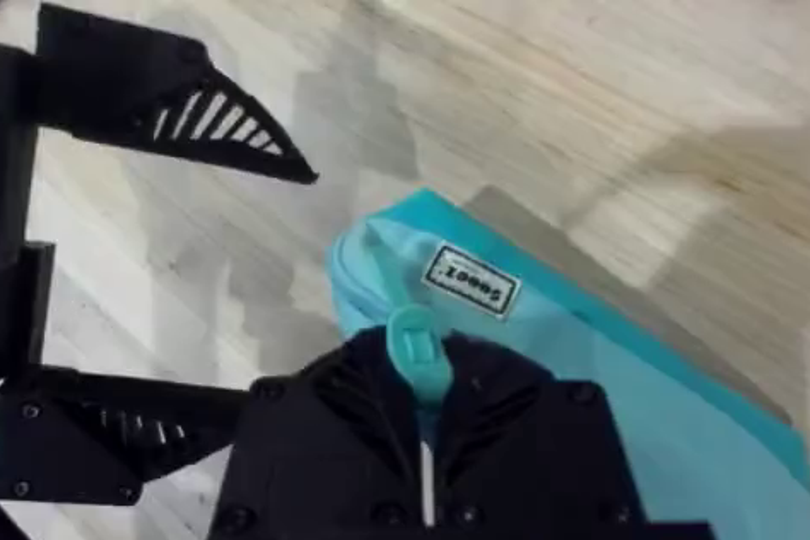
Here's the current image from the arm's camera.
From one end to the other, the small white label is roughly 3 centimetres.
